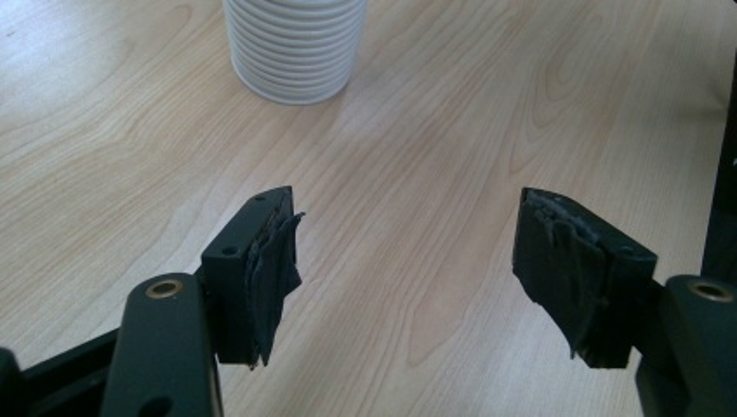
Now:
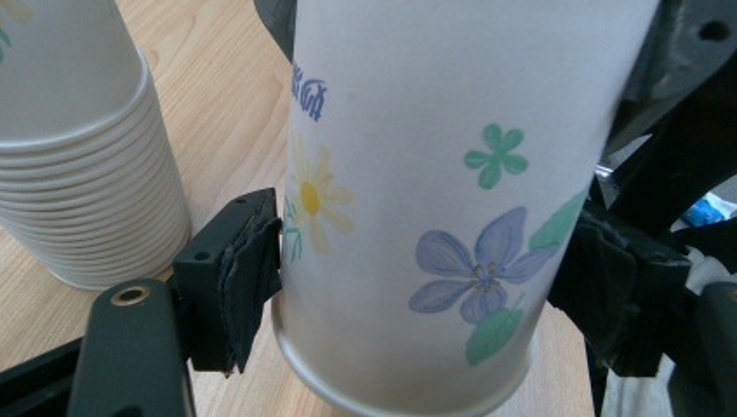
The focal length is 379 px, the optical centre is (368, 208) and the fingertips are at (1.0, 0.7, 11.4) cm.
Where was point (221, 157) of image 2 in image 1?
[386, 19]
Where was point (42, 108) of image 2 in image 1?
out of view
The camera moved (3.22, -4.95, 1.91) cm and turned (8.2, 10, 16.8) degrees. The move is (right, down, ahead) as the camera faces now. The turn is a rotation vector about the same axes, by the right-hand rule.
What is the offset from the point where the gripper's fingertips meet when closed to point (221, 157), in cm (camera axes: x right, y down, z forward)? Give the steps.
Same point in image 1: (386, 19)
Lens distortion: small
Without the rotation = (386, 19) rotated by (-8.2, -10, -16.8) degrees = (275, 91)
Disparity in y = 91 - 157 = -66 px
Pixels from centre = 91 - 208 = -117 px
Depth = (focal length * move down - pixels from centre * move ahead) / disparity = (379 * (-4.95) - (-117) * 1.91) / (-66) = (-1876.05 - (-223.47)) / (-66) = -1652.58 / (-66) = 25.0 cm
Right of the camera = (x - centre x) * depth / focal length = (221 - 368) * 25.0 / 379 = -9.7 cm
Down from the camera = (y - centre y) * depth / focal length = (157 - 208) * 25.0 / 379 = -3.4 cm
Offset = (right, down, depth) - fingertips = (-9.7, -3.4, 25.0) - (1.0, 0.7, 11.4) = (-10.7, -4.1, 13.6) cm
Would the fingertips close on that exact spot? no
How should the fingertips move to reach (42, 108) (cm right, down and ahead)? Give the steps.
Same point in image 1: out of view, so can't triangulate
Depth by eye ~ 11.1 cm
Right of the camera ~ -9.7 cm
Down from the camera ~ -3.0 cm
Offset = (right, down, depth) - fingertips = (-9.7, -3.0, 11.1) - (1.0, 0.7, 11.4) = (-10.7, -3.7, -0.3) cm
Would the fingertips close on that exact spot? no
